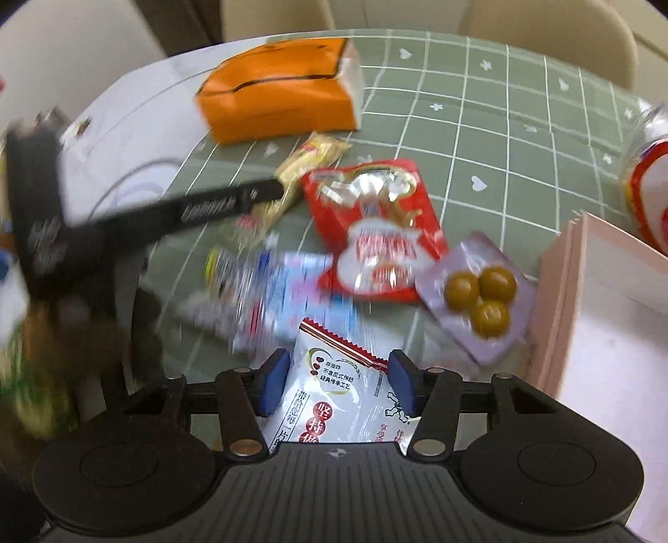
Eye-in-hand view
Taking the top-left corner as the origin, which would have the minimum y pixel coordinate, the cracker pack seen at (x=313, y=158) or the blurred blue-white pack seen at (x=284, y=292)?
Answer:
the cracker pack
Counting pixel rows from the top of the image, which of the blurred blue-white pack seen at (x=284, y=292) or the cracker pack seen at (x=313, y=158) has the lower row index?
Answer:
the cracker pack
